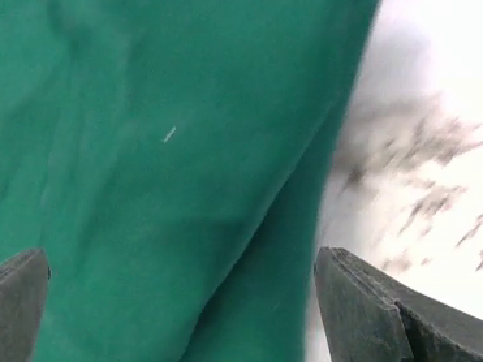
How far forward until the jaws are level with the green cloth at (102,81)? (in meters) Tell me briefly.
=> Roughly 0.076 metres.
